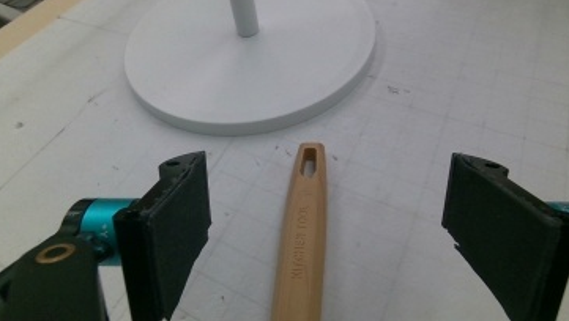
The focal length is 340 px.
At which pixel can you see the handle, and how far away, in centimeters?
(301, 236), 17.1 centimeters

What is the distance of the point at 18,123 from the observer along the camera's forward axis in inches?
10.61

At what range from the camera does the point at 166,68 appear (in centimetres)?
27.2

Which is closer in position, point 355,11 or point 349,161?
point 349,161

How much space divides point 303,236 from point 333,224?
0.030 metres

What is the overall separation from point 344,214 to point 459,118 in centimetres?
10.8

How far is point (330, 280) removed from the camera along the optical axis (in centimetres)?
17.6

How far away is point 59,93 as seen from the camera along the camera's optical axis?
0.286m

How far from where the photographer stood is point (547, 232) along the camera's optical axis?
0.064 metres

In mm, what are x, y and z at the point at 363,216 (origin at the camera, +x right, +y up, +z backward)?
(45, -32, -194)

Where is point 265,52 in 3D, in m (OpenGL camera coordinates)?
(-0.015, 0.086, -0.272)

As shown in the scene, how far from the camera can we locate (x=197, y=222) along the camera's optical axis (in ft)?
0.299

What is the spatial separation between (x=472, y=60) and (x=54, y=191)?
0.314 metres

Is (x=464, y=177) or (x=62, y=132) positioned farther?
(x=62, y=132)

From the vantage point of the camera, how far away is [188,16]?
31.3cm

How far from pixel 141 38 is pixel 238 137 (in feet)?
0.471

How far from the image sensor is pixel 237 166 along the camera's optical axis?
0.224 m

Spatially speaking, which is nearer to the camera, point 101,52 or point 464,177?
point 464,177
